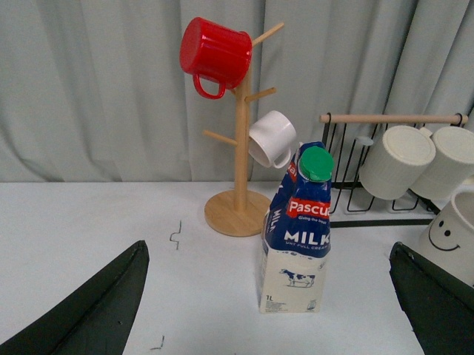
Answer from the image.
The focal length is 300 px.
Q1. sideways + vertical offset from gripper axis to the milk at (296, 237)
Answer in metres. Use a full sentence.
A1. It's 0.048 metres right and 0.116 metres down in the gripper's frame.

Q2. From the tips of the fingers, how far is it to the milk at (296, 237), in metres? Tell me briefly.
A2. Approximately 0.187 metres.

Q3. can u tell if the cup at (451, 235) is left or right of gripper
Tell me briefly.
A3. Right for the cup at (451, 235).

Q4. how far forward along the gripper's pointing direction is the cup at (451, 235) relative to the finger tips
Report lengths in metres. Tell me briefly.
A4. 0.200 metres ahead.

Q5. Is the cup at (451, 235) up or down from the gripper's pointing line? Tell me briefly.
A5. Move the gripper down.

